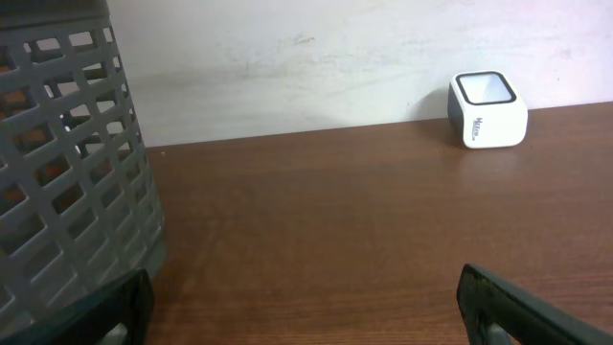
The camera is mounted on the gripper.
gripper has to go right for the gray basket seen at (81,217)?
no

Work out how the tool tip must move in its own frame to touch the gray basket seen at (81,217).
left 7.0 inches, down 2.6 inches, forward 5.3 inches

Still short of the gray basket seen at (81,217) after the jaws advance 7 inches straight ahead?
no

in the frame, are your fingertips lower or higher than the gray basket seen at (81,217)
lower

